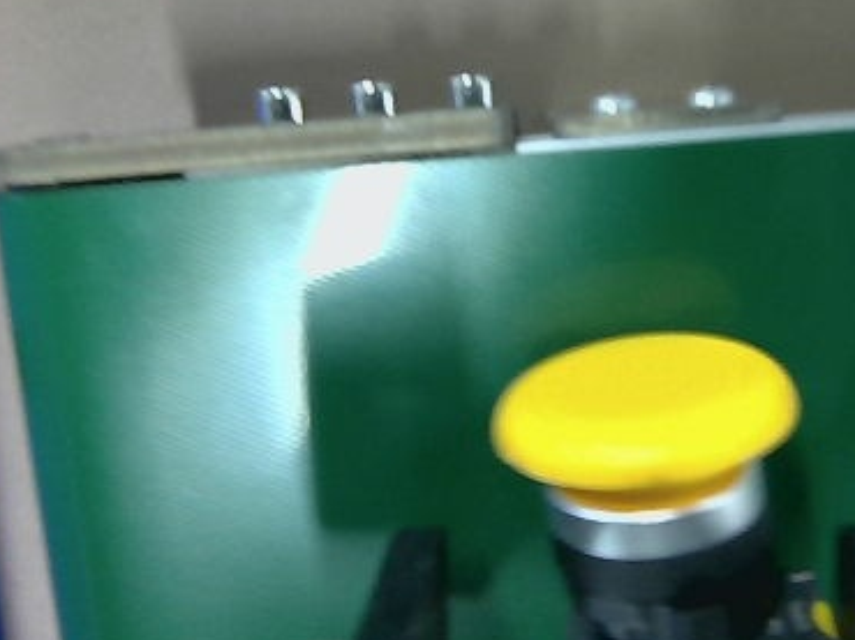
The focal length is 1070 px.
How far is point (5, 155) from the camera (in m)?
0.15
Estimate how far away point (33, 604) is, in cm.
23.3
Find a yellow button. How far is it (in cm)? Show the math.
Pixel: (641, 421)
Edge pixels: (492, 433), (799, 409)
Apparent size = √((799 - 492)² + (433 - 409)²) = 308 px
Real size ≈ 3.9 cm
Depth = focal length × real size / apparent size = 1070 × 3.9 / 308 = 13.5 cm
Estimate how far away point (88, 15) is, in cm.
21.7
